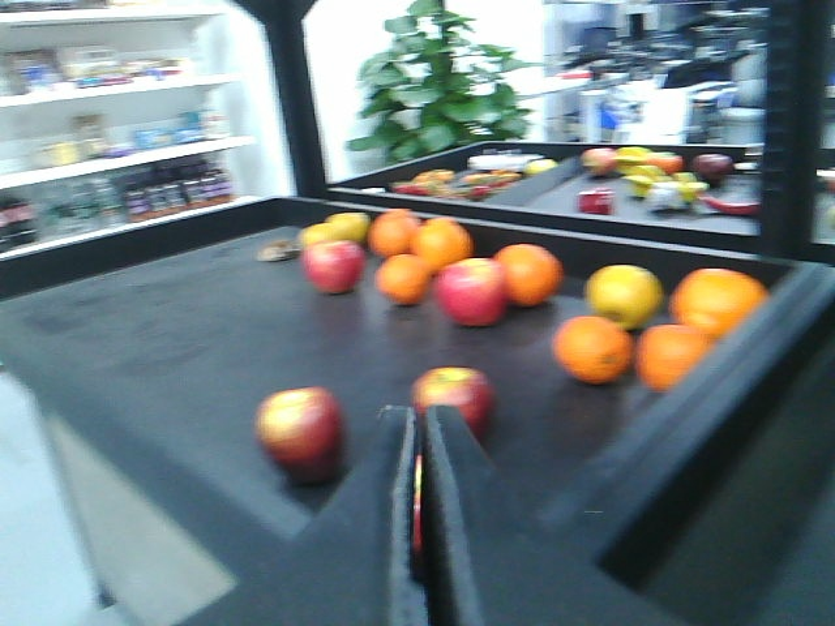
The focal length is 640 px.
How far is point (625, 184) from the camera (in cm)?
163.3
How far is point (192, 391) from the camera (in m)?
0.78
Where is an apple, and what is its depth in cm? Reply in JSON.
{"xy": [296, 420], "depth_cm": 54.7}
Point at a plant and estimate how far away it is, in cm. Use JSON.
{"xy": [441, 94], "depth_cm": 283.6}
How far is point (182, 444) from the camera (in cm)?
53.6
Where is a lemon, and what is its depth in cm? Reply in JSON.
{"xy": [624, 294], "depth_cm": 79.8}
